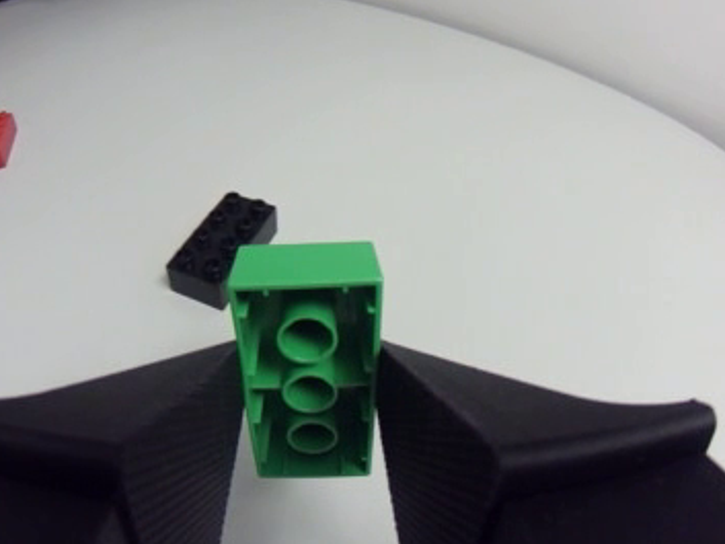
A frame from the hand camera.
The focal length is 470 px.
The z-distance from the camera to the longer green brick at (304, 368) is 10.1 centimeters.
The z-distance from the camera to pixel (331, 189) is 29.3 centimeters.
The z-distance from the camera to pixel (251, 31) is 49.0 centimeters.
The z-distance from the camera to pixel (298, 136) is 33.4 centimeters.
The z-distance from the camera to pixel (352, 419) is 11.5 centimeters.
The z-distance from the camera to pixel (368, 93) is 39.4 centimeters.
